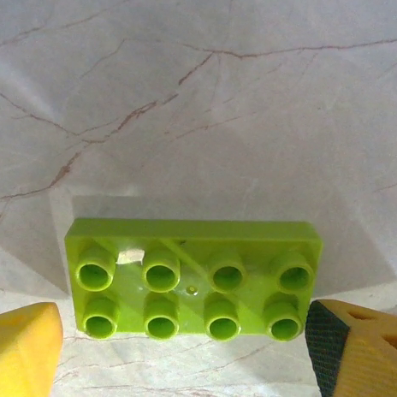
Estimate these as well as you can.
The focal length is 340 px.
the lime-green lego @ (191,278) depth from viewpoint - 3.5 inches
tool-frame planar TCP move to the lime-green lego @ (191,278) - Right 0.1 inches / up 0.5 inches
